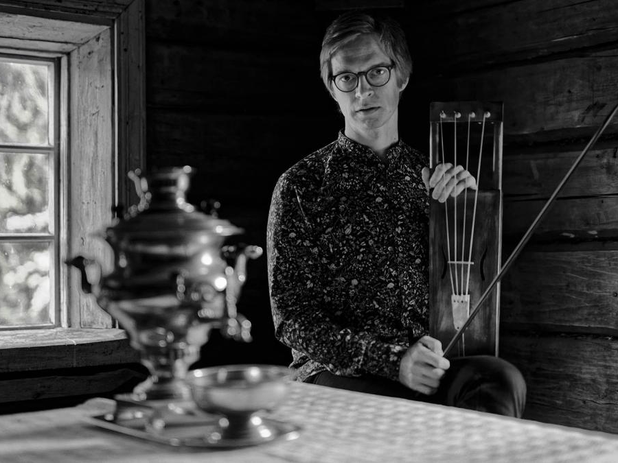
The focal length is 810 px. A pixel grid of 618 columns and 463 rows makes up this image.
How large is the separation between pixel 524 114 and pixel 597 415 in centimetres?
94

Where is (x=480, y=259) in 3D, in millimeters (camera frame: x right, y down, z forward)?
(482, 79, 2288)

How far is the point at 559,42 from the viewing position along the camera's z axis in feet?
8.14

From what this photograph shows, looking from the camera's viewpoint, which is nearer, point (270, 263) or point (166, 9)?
point (270, 263)

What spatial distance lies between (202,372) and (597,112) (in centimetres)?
159

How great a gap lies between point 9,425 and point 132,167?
141 centimetres

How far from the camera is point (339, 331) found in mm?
2097

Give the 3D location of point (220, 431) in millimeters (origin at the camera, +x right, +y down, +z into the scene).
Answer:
(-131, 296, 1197)

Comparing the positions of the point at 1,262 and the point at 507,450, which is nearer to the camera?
the point at 507,450

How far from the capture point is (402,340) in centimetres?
222

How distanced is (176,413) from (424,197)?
128cm

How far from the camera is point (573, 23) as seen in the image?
244 cm

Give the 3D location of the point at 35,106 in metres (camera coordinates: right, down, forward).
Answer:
(-0.94, -0.43, 2.76)

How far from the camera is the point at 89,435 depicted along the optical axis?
1232 mm

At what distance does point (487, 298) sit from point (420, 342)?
35 cm

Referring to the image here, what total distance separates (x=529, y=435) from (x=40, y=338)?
1787 mm

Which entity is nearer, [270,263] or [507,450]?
[507,450]

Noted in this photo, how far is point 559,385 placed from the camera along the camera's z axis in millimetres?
2511

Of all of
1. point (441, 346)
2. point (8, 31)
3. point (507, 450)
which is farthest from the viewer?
point (8, 31)

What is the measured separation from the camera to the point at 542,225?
253cm

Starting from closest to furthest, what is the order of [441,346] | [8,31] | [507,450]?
[507,450] → [441,346] → [8,31]

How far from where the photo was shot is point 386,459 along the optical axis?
1.08 meters

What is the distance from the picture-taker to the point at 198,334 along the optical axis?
1230 millimetres
